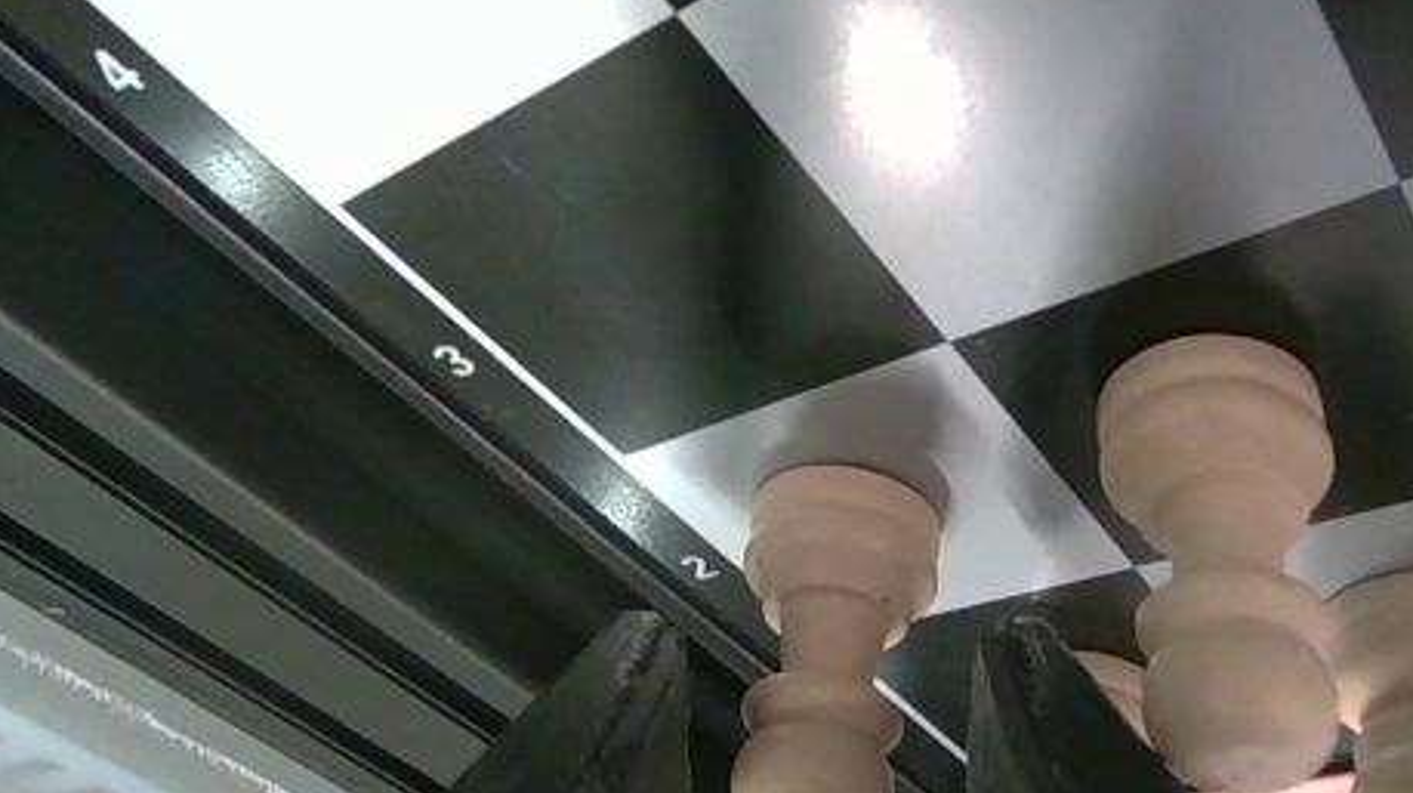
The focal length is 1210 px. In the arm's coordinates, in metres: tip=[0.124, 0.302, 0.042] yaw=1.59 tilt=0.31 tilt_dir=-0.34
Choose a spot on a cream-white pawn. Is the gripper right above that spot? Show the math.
Cream-white pawn: pixel (1214, 427)
Going straight down, the gripper lands at: (841, 683)
Error right in the image ≈ 0.025 m
Error up in the image ≈ 0.027 m
Image right, in the arm's axes = (cos(yaw), sin(yaw)) = (cos(1.59), sin(1.59)) = (-0.019, 1.000)
Image up, in the arm's axes = (-sin(yaw), cos(yaw)) = (-1.000, -0.019)
Move = error right × image right + error up × image up = 0.025 × (-0.019, 1.000) + 0.027 × (-1.000, -0.019) = (-0.027, 0.024) m
Target = tip + move = (0.124, 0.302) + (-0.027, 0.024) = (0.097, 0.326) m
Distance to move = √((-0.027)² + 0.024²) = 0.036 m
Lined up (within 0.02 m)? 0.036 ≥ 0.02, so no
